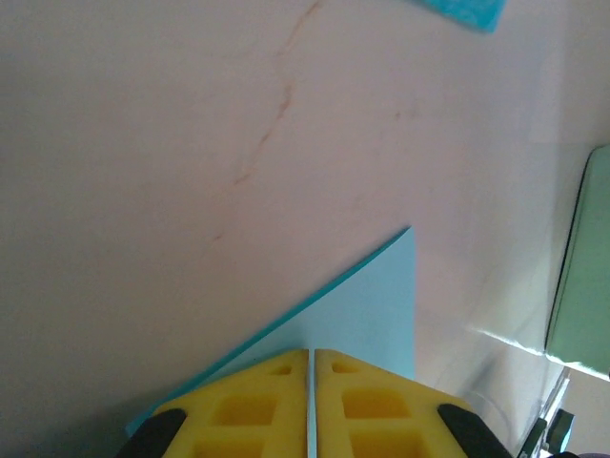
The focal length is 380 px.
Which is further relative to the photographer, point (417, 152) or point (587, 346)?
point (587, 346)

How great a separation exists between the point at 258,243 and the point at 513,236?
0.624 feet

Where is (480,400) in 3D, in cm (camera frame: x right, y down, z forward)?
(11.6, 11.3, 24.5)

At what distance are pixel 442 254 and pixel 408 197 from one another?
0.04m

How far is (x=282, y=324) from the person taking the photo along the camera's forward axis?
0.09m

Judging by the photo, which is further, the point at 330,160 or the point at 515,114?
the point at 515,114

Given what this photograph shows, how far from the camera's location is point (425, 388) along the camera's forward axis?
0.231 ft

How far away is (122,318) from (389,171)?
0.08m

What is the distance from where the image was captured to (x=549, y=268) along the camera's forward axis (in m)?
0.32

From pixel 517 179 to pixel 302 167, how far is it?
164mm

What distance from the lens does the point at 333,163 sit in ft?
0.30

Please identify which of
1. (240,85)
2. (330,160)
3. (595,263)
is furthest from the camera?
(595,263)

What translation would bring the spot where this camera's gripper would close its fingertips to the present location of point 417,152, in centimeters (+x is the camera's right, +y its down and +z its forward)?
(3.4, -5.9, 2.6)

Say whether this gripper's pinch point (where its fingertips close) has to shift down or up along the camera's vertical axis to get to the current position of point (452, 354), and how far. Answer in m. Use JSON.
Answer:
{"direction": "down", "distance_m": 0.027}

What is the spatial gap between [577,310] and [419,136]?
1.103 feet

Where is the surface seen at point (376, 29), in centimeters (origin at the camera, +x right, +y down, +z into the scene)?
(1.8, -5.0, 9.3)

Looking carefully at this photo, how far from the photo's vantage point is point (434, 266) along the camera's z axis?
0.481 feet

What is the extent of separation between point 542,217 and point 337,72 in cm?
23.9

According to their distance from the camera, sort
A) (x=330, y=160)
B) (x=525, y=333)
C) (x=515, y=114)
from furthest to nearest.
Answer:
(x=525, y=333) → (x=515, y=114) → (x=330, y=160)

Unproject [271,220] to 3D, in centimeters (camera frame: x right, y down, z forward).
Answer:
(-0.7, -0.2, 8.1)

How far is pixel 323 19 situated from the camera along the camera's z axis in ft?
0.26

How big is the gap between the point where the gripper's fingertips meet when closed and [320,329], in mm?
12

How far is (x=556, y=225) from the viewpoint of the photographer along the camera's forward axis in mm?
300

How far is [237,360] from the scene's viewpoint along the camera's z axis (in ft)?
0.27

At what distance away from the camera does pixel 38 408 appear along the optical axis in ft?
0.18

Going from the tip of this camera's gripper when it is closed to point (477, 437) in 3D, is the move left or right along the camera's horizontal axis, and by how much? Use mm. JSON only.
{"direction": "right", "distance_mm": 24}

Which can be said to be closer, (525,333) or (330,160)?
(330,160)
